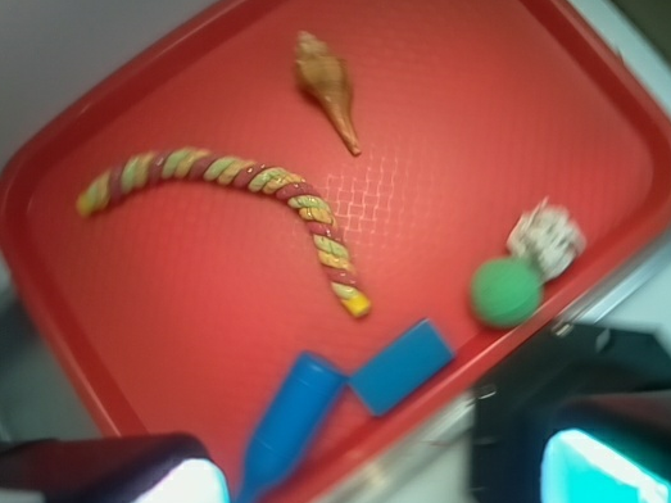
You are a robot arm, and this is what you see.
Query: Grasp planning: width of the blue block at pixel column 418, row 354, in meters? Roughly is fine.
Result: 0.03 meters
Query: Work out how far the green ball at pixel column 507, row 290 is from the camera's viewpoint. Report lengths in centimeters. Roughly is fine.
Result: 25 centimeters
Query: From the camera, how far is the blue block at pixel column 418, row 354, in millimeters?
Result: 254 millimeters
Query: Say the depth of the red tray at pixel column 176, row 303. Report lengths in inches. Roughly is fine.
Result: 11 inches
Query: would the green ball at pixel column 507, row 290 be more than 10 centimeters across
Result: no
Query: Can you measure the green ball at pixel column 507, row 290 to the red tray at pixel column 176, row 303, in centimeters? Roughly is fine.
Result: 21 centimeters
